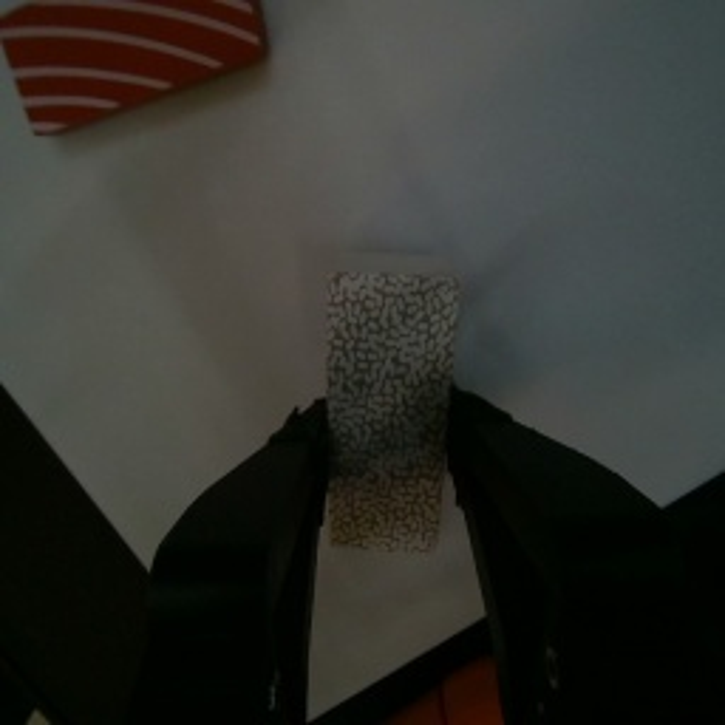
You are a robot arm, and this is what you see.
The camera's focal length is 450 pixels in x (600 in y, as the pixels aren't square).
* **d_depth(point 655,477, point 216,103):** 2.5 centimeters
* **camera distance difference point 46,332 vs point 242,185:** 2.2 centimeters
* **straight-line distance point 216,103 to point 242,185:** 2.0 centimeters
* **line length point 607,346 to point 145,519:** 19.0 centimeters
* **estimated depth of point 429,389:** 13.0 centimeters
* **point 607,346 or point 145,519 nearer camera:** point 607,346
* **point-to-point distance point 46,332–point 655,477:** 23.6 centimeters
